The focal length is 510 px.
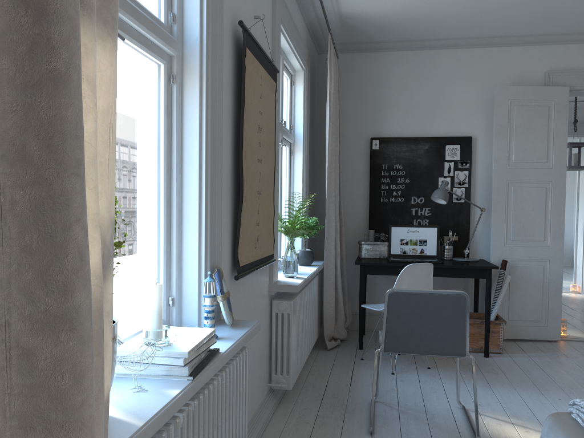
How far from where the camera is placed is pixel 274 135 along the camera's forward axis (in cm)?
293

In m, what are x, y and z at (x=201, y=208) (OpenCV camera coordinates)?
(-0.34, -0.07, 1.88)

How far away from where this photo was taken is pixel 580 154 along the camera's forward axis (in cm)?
591

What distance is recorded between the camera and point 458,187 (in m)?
4.81

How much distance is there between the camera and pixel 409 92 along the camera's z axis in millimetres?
4912

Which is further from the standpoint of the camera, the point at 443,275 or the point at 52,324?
the point at 443,275

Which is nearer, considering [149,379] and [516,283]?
[149,379]

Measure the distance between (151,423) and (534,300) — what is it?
440 cm

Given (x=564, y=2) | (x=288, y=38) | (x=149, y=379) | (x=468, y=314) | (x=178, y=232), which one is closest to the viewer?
(x=149, y=379)

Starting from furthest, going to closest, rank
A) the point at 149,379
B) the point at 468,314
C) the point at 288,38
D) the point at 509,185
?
the point at 509,185 → the point at 288,38 → the point at 468,314 → the point at 149,379

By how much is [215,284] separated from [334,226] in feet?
8.26

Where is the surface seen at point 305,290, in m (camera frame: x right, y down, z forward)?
(0.09, 0.44, 3.55)

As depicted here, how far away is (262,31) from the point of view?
275 centimetres

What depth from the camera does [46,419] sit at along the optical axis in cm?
60

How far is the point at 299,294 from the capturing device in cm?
330

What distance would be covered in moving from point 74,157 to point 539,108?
4.82m

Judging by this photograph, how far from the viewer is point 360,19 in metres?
4.29

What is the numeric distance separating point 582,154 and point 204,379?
5.93 metres

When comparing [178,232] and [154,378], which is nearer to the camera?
[154,378]

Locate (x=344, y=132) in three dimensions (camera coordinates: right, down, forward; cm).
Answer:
(53, -96, 503)

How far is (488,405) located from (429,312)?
978 mm

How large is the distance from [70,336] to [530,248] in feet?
15.5

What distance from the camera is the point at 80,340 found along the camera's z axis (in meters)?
0.62
